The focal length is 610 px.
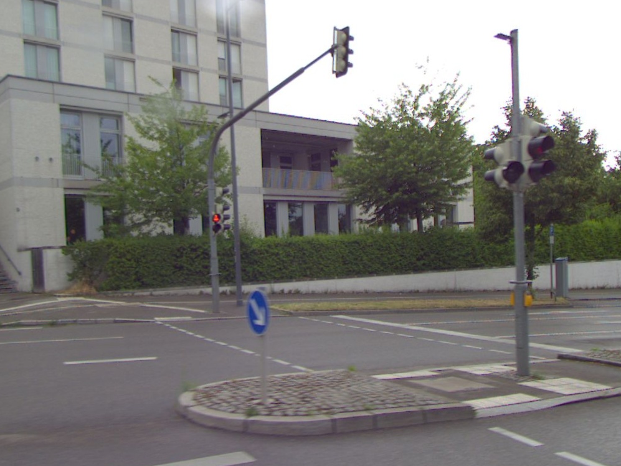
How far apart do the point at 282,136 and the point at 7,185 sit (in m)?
17.5

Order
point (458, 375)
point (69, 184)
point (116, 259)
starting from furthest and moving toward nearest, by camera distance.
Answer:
point (69, 184), point (116, 259), point (458, 375)

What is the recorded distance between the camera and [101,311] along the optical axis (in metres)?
16.0

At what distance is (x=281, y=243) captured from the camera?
25.8 meters

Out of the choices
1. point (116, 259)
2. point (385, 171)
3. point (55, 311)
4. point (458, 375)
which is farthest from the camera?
point (385, 171)

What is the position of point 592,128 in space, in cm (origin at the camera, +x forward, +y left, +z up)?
(2411, -1064, 378)

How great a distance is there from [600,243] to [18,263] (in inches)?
1177

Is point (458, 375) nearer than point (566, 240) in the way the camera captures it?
Yes

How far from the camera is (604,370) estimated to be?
26.0 feet

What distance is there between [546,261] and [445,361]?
26.7 meters

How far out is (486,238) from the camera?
3110 centimetres

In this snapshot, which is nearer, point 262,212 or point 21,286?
point 21,286

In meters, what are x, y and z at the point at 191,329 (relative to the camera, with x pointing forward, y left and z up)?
(12.91, 2.56, -1.98)

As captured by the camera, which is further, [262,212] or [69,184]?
[262,212]

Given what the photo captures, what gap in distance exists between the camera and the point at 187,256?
23917 mm

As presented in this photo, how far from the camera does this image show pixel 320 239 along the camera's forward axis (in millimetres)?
26613

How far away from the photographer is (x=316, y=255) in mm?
26570

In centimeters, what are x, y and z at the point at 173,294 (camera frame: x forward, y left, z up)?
(2043, 464, -201)

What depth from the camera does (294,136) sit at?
126 feet

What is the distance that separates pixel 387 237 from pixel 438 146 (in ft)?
20.6

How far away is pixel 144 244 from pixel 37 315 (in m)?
7.46

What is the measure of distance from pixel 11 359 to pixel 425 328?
8.33 m

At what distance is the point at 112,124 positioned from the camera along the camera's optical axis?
27837 millimetres
